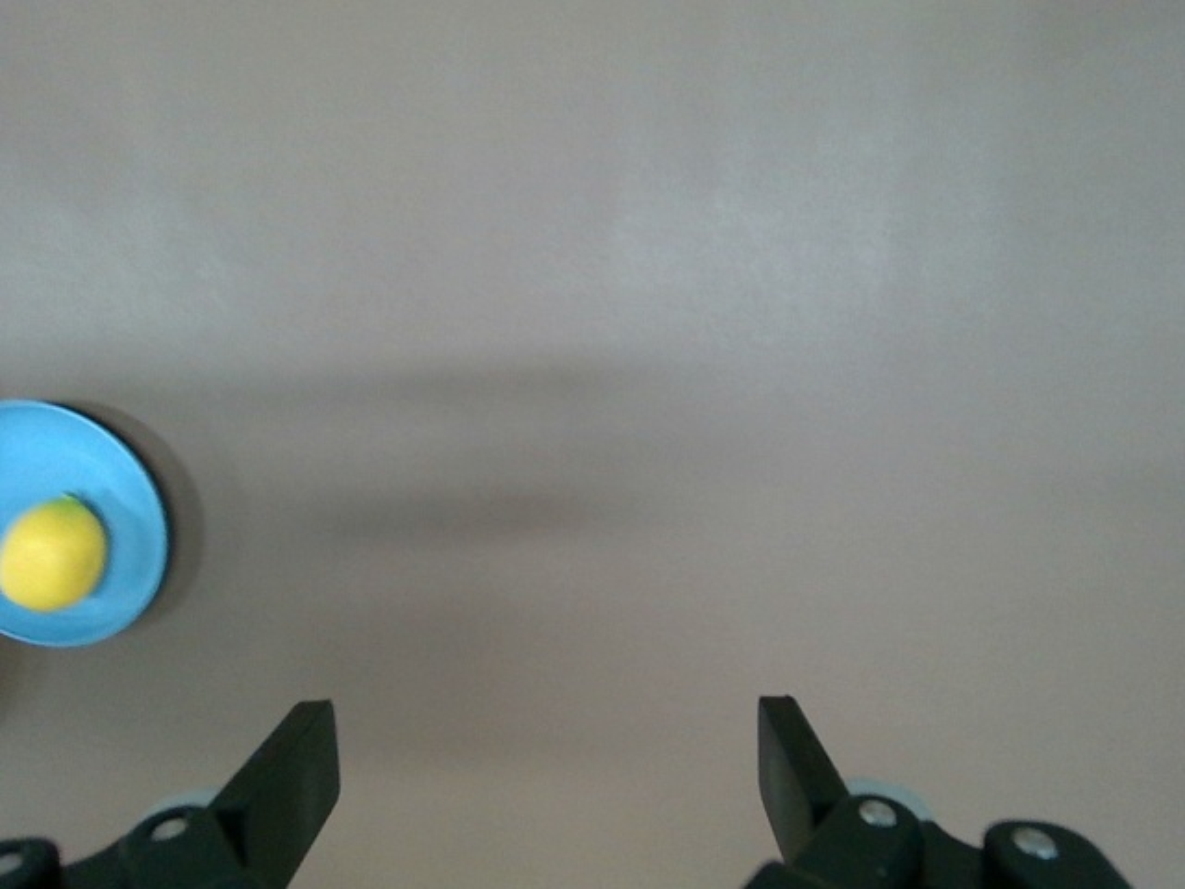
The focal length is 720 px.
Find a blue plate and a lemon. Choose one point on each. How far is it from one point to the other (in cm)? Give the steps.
Blue plate: pixel (56, 452), depth ≈ 56.2 cm
Lemon: pixel (56, 547), depth ≈ 52.6 cm
Offset across the image ≈ 7.5 cm
Depth offset = 56.2 - 52.6 = 3.6 cm
Straight-line distance = √(offset across the image² + depth offset²) = √(7.5² + 3.6²) = 8.3 cm
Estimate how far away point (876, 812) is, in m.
0.10
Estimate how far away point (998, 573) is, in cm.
54.0
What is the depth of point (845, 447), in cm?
53.0
